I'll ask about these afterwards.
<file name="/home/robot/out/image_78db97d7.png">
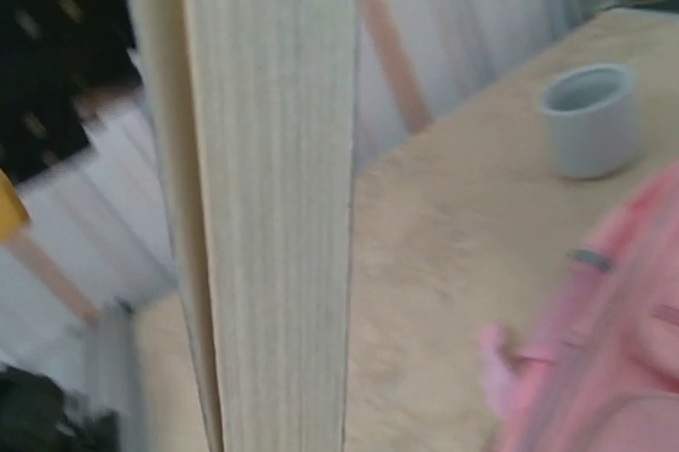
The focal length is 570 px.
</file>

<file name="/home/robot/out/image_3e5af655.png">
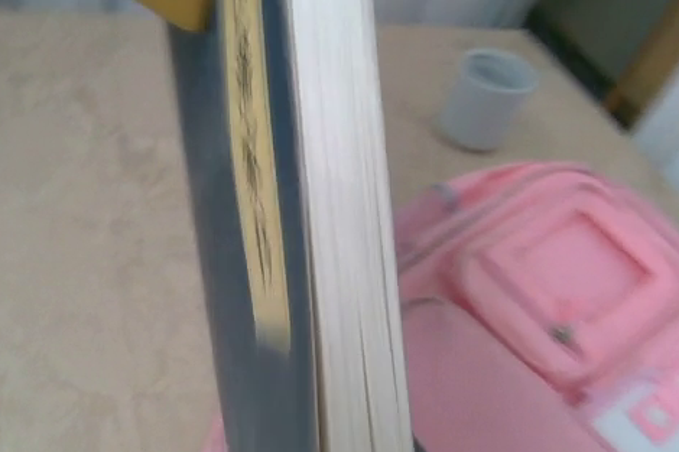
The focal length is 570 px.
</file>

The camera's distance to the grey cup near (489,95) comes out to 520 millimeters.
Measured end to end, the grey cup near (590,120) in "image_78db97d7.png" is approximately 101 millimeters.
